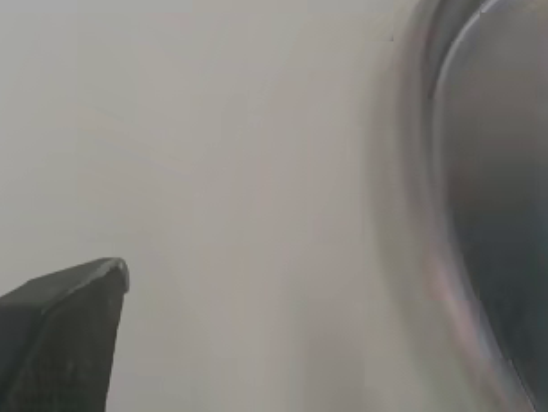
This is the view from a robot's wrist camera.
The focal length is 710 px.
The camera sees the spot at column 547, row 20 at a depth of 19.1 cm.
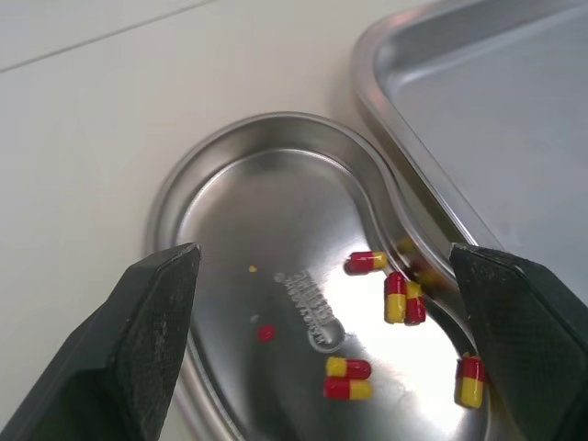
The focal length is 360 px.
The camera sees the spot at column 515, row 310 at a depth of 7.2 cm.
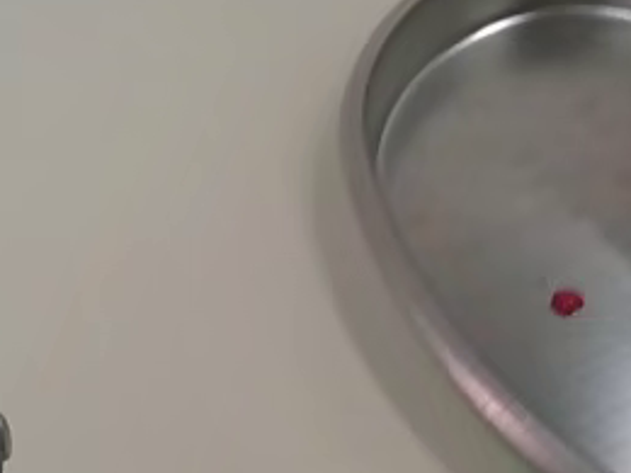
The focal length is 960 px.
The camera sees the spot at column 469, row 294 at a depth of 22.7 cm.
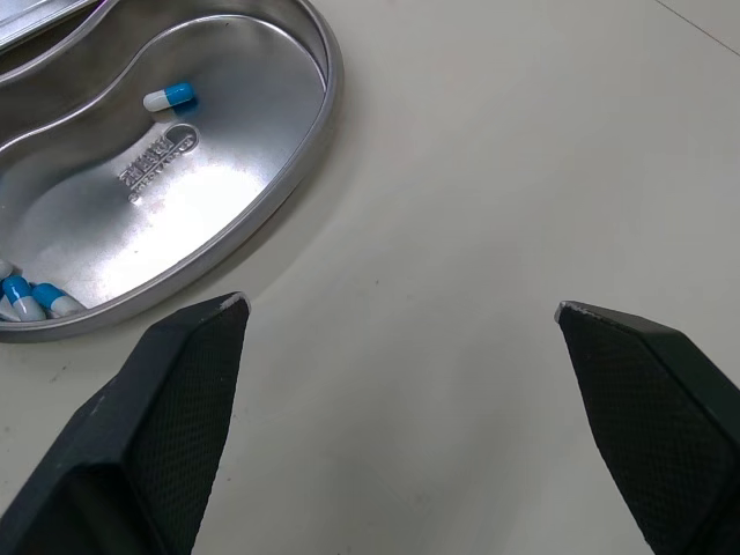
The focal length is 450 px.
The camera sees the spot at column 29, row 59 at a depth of 17.4 cm.
